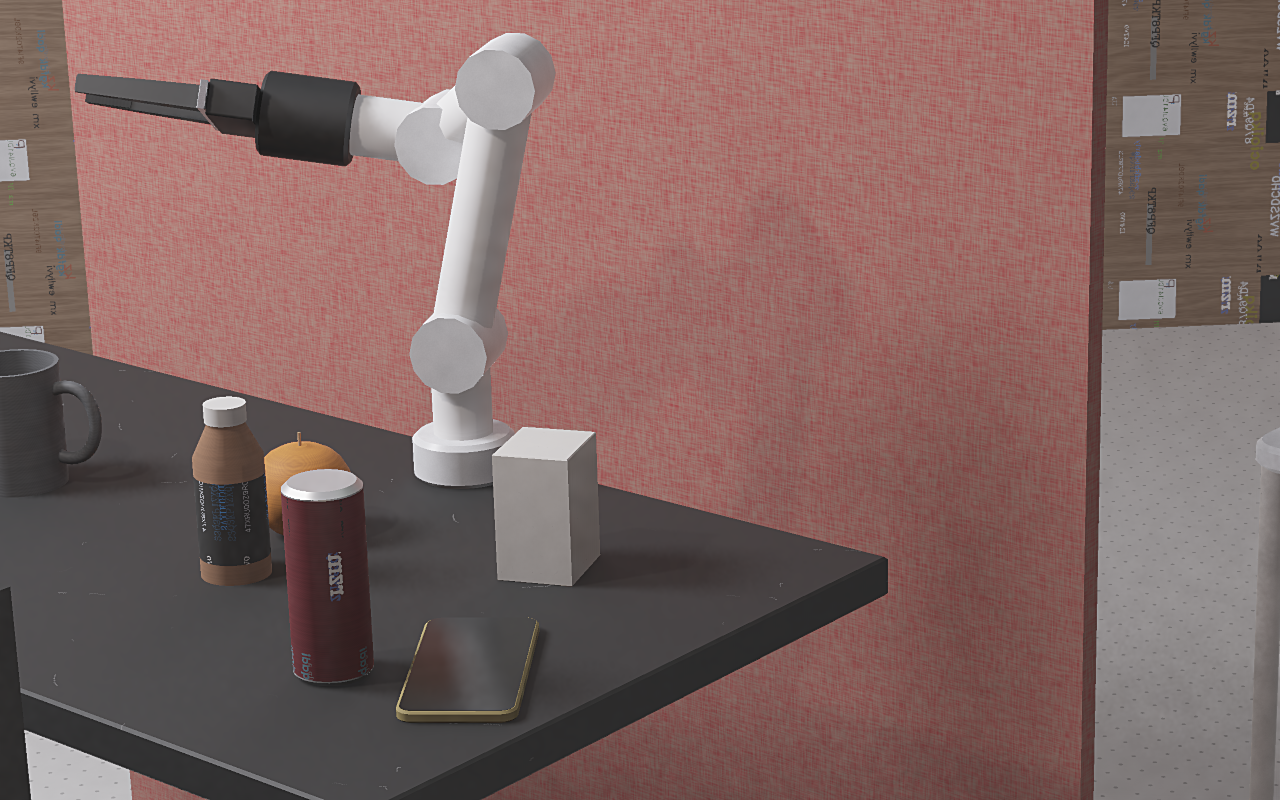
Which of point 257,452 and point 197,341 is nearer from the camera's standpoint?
point 257,452

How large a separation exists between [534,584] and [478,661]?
6.35 inches

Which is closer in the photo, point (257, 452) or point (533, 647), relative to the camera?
point (533, 647)

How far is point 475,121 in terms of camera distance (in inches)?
88.01

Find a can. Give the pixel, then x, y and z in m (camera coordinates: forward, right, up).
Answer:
(327, 577), at (1.936, -0.200, -0.114)

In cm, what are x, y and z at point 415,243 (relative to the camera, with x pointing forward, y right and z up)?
(275.7, -20.5, 14.3)

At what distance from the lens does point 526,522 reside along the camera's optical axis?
2.12 metres

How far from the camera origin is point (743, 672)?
8.612 feet

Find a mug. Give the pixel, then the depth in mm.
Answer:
(38, 424), 2328 mm

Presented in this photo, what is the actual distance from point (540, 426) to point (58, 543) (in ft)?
1.94

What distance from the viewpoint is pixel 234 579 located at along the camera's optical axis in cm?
214.1

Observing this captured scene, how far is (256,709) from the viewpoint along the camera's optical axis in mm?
1931

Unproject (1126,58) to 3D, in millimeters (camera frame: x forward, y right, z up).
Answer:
(5302, 855, 600)

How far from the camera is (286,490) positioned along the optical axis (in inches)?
76.12

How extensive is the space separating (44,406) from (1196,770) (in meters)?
1.81

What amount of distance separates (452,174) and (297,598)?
0.47 metres

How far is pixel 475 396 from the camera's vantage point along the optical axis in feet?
7.61

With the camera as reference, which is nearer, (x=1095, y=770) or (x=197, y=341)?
(x=197, y=341)

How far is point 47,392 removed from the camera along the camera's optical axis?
2329mm
